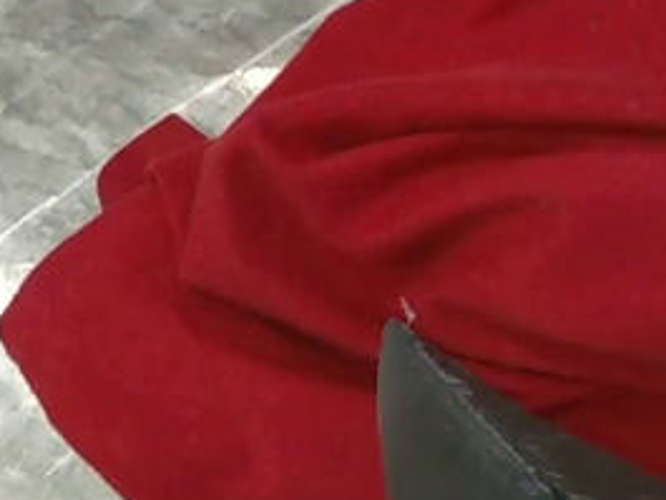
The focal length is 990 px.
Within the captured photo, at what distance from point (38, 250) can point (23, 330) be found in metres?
0.061

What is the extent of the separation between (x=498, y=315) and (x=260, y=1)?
155 mm

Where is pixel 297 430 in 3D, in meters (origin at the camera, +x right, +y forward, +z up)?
(-0.009, 0.246, -0.044)

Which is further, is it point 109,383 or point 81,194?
point 81,194

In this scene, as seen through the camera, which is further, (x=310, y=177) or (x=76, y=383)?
(x=76, y=383)

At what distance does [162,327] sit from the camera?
25.4 cm

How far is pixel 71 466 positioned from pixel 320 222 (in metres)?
0.146

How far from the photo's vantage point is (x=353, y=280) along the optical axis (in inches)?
9.29

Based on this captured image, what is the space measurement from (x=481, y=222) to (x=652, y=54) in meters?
0.062

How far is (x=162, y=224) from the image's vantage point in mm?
269

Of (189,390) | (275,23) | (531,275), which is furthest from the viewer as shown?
(275,23)

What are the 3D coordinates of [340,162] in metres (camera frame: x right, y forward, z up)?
(0.001, 0.229, 0.020)

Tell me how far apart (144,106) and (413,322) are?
14.1 cm

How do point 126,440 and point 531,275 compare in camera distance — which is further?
point 126,440

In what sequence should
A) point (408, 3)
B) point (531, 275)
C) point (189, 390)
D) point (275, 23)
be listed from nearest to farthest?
point (531, 275) < point (189, 390) < point (408, 3) < point (275, 23)

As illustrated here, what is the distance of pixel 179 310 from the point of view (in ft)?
0.836

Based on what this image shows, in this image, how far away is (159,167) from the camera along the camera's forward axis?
10.99 inches

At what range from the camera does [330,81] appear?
27.0 cm

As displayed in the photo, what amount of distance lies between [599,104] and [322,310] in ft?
0.254

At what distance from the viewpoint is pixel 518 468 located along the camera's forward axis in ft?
0.307

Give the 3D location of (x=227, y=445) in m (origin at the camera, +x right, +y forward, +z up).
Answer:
(-0.027, 0.249, -0.049)

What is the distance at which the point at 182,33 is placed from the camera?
0.330m

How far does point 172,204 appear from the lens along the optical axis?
0.266 meters
